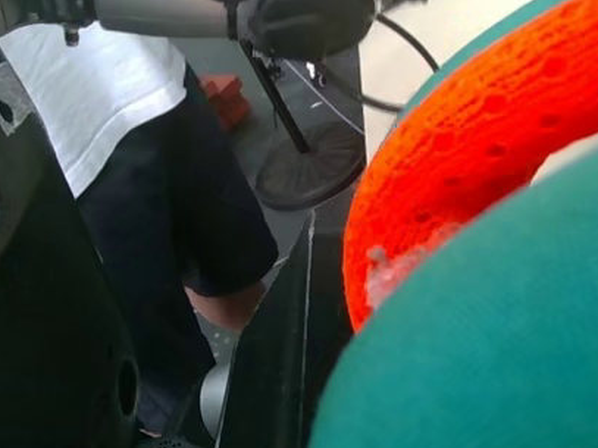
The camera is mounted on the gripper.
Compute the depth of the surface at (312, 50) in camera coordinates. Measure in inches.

11.5

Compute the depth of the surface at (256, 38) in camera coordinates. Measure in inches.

11.5

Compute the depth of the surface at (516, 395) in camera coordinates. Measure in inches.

2.0

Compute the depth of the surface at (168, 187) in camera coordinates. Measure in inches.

27.4

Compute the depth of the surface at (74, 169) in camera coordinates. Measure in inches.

22.4

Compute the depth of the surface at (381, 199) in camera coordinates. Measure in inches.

2.5

